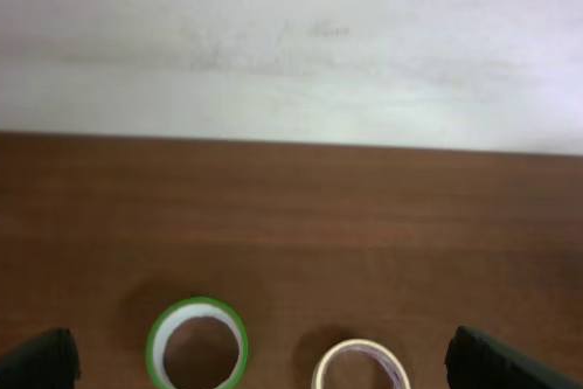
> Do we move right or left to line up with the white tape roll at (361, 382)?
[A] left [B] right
[B]
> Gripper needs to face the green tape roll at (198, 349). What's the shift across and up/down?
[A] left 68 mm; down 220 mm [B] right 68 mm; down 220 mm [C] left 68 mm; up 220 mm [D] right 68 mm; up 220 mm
[A]
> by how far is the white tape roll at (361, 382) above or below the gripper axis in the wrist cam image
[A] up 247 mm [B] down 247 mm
[B]
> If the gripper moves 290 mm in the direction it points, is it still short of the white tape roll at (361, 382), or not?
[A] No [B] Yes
[A]
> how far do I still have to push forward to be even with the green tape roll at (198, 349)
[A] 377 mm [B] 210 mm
[B]
